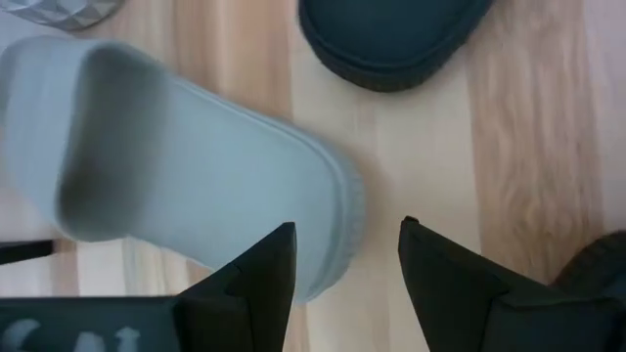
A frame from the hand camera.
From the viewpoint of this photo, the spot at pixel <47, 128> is six inches away.
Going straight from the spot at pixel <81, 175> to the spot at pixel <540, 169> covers nine inches.
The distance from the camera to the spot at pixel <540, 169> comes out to five inches.
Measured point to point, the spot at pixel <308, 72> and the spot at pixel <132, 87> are four inches apart.
